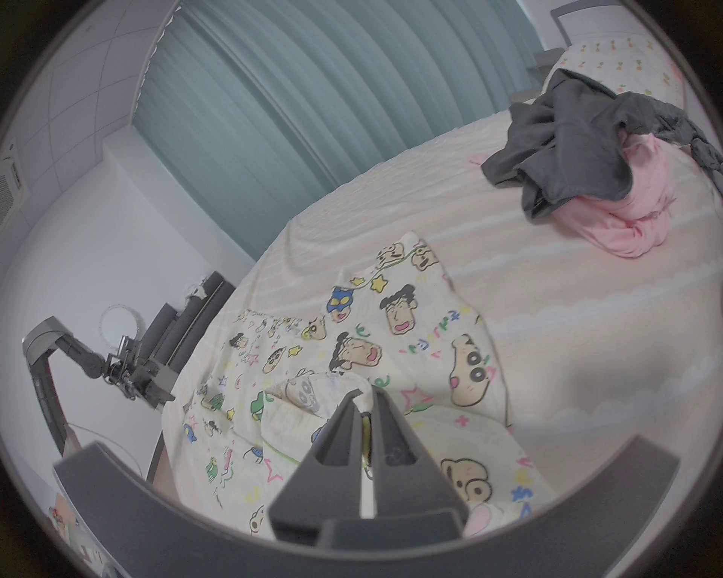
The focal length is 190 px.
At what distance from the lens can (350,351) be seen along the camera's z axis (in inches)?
7.59

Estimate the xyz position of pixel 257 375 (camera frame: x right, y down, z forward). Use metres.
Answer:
(-0.163, 0.138, 0.272)

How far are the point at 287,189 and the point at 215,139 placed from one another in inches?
33.34

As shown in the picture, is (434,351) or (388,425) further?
(434,351)

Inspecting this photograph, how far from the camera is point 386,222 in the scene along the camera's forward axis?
382mm

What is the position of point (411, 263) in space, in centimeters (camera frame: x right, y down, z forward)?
(6.3, -3.1, 23.5)

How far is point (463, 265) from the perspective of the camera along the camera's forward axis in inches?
7.86

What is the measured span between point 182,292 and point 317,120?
221.0 centimetres

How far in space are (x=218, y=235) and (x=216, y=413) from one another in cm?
243.9

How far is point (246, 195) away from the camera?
1.641 m

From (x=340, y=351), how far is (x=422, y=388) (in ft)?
0.312

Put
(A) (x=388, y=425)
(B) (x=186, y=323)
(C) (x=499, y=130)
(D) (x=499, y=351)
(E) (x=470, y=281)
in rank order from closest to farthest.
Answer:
(A) (x=388, y=425)
(D) (x=499, y=351)
(E) (x=470, y=281)
(C) (x=499, y=130)
(B) (x=186, y=323)

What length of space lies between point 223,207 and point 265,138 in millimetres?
1002

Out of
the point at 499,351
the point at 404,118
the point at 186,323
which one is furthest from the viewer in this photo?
the point at 186,323

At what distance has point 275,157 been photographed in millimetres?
1328

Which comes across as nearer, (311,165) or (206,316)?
(311,165)

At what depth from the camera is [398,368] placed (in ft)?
0.525

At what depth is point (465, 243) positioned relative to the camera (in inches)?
8.61

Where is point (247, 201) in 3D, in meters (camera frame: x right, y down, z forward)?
(-1.135, -0.874, 1.697)

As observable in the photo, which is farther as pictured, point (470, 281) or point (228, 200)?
point (228, 200)

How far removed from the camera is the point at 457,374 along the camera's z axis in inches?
4.90

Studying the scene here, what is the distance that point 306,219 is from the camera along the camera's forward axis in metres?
0.998

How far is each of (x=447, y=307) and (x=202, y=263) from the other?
102.08 inches
